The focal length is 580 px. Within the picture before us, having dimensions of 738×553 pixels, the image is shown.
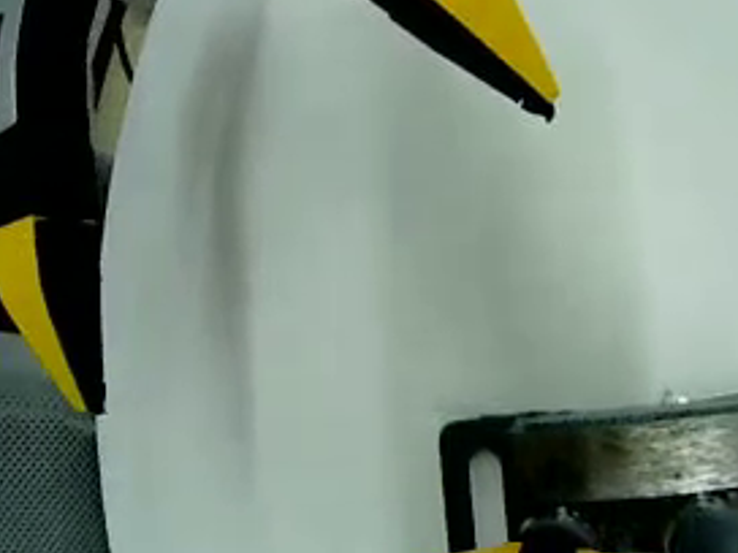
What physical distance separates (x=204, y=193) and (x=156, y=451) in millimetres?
118

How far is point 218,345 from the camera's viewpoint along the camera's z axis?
0.240 m

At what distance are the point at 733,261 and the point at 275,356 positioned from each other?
17.5 centimetres

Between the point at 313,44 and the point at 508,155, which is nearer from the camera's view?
the point at 508,155

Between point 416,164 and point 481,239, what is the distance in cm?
4.1

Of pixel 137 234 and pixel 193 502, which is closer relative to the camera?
pixel 193 502

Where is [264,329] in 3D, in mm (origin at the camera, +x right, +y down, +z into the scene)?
(-43, 21, 231)

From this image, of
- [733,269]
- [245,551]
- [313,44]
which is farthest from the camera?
[313,44]

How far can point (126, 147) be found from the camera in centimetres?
29.4

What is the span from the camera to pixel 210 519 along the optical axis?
0.749ft

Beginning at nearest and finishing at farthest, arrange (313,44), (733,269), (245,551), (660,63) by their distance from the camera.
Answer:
(733,269), (660,63), (245,551), (313,44)

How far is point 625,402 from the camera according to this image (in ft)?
0.559

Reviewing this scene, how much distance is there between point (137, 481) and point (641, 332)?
0.762 ft

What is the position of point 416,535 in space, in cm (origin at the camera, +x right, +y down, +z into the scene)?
(1.2, 9.2, 19.1)

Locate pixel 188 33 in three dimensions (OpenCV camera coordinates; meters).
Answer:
(-0.110, -0.132, 0.295)

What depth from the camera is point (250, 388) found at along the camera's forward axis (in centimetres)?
22.9

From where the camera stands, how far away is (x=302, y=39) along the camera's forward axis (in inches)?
10.12

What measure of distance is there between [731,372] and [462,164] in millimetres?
123

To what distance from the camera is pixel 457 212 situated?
20.8 cm

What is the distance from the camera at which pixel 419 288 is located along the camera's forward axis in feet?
0.681

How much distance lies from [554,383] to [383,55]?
153 millimetres

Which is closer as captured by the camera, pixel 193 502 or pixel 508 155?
pixel 508 155

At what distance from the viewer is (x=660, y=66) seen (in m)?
0.187
